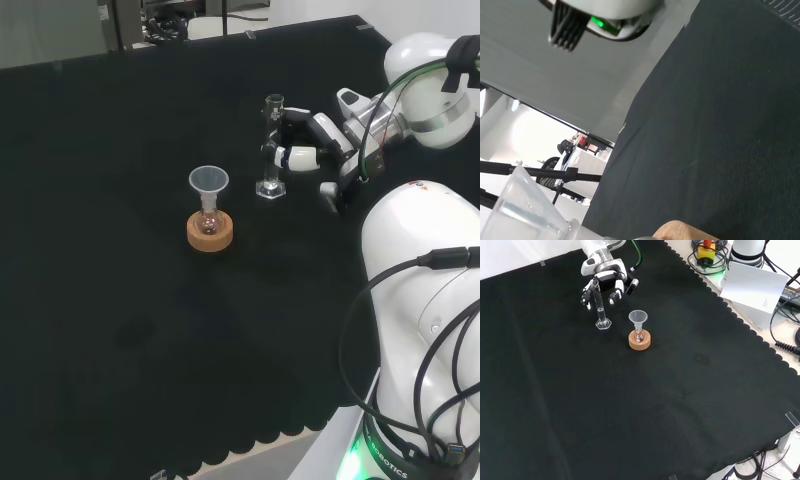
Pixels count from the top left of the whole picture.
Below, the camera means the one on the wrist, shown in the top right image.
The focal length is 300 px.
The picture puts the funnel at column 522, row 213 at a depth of 6in.
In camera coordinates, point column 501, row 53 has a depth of 87in.
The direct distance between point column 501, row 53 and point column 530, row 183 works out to 91in.
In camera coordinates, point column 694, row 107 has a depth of 15in.
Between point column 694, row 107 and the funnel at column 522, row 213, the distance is 11in.
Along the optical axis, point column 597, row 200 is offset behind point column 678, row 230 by 19in.
